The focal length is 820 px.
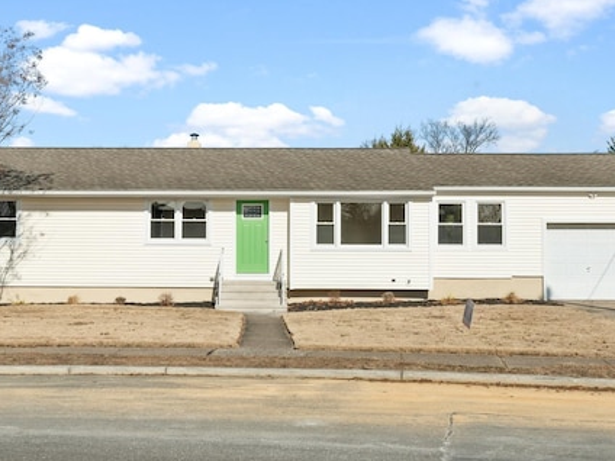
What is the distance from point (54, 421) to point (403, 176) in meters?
16.3

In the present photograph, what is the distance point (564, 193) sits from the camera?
79.2 feet

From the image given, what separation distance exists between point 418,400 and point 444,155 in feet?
57.1

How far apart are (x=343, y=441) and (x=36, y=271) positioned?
16517 mm

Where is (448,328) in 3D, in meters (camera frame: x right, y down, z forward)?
(2.82, 1.96, 16.66)

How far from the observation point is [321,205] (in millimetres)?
22973

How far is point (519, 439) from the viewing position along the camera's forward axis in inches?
325

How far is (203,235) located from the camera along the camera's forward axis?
2278 cm

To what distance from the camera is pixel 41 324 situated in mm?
16864

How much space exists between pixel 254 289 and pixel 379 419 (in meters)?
12.1

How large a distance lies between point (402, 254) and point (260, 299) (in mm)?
4378

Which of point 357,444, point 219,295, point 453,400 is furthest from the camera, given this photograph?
point 219,295

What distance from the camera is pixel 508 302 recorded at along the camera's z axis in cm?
2257

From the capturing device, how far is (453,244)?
936 inches

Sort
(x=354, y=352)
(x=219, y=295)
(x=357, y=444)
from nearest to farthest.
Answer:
(x=357, y=444)
(x=354, y=352)
(x=219, y=295)

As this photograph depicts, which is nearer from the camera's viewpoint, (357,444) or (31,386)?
(357,444)

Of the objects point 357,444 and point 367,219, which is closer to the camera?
point 357,444

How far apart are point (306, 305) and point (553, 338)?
766 centimetres

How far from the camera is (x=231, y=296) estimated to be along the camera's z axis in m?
20.8

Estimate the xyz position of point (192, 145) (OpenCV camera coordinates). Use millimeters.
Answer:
(-4149, -3053, 29324)

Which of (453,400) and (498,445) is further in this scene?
(453,400)

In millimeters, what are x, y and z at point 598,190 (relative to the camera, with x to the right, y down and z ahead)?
(8323, -1146, 24136)

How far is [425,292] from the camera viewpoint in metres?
23.0
